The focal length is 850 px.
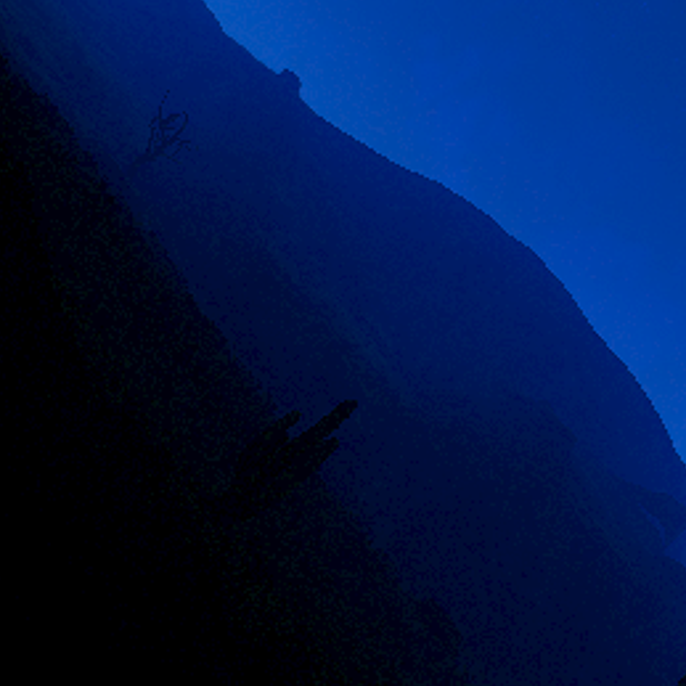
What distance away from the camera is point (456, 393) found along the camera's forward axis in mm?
68431

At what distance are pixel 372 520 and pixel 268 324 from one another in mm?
15161

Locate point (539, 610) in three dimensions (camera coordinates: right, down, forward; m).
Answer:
(11.00, 15.17, 48.20)

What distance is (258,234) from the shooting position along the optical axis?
2530 inches

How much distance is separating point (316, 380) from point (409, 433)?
803 cm

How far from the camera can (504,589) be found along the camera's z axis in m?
47.9

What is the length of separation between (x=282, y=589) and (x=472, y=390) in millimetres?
53020

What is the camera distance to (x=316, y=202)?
3142 inches

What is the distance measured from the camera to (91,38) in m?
78.5

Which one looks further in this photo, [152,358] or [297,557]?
[297,557]

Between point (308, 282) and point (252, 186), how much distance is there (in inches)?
455

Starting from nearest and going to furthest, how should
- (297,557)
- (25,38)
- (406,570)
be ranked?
(297,557) → (406,570) → (25,38)

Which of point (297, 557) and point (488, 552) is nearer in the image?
point (297, 557)

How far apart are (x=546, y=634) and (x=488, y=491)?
10519 mm

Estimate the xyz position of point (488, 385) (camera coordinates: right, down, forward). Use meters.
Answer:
(12.27, 3.72, 73.25)

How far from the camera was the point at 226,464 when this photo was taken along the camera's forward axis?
83.5ft

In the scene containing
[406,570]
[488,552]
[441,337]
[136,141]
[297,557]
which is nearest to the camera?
[297,557]

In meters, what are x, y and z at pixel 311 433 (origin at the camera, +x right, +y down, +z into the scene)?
(-0.75, 2.11, 19.55)

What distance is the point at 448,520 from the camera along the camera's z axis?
50648mm

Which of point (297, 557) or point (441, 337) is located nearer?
point (297, 557)

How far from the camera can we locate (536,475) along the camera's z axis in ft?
194

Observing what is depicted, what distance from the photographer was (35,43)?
2391 inches

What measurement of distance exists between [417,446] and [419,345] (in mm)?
20596
